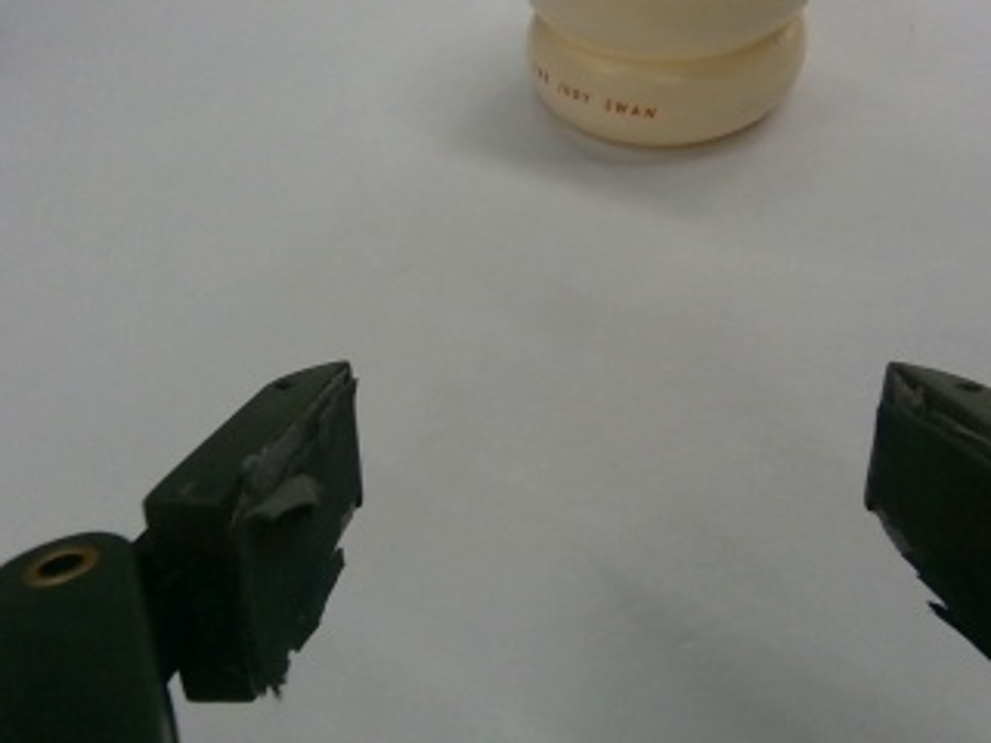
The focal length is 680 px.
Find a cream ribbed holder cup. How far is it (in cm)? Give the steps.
Position in the image: (664, 72)
Endpoints: (534, 72), (797, 72)
Apparent size = 797 - 534 = 263 px
Actual size ≈ 9.2 cm
Distance from the camera = focal length * actual size / apparent size = 680 * 9.2 / 263 = 23.8 cm
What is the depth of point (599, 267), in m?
0.211
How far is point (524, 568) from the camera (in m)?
0.156
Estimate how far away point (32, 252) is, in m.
0.238
